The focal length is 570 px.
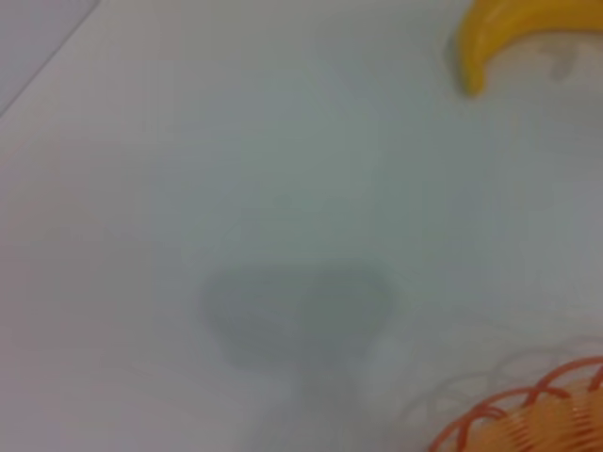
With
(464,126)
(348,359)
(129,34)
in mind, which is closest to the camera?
(348,359)

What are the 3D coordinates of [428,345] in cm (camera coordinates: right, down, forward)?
(7.5, 6.6, 32.6)

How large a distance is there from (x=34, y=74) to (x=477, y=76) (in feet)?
1.147

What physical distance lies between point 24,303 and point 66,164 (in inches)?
4.38

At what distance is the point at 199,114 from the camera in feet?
1.441

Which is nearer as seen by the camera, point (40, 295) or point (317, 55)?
point (40, 295)

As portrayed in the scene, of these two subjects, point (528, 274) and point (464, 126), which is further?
point (464, 126)

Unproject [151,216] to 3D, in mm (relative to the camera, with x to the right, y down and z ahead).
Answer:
(-98, -9, 390)

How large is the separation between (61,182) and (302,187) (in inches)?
6.81

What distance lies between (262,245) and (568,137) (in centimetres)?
22.3

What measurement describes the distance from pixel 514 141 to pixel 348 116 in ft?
0.386

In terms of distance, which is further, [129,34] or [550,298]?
[129,34]

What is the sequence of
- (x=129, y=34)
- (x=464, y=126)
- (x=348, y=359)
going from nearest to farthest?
(x=348, y=359)
(x=464, y=126)
(x=129, y=34)

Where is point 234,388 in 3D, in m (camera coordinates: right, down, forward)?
(-0.034, 0.089, 0.321)

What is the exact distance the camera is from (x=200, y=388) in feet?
1.059

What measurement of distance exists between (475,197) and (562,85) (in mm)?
124

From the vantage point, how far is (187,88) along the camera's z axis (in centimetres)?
45.6

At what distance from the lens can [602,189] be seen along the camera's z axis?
373 mm

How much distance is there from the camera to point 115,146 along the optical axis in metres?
0.427

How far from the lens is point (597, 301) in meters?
0.331

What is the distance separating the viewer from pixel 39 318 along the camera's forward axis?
1.165 feet

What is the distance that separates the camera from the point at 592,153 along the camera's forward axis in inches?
15.33

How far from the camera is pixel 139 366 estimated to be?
33.3 cm
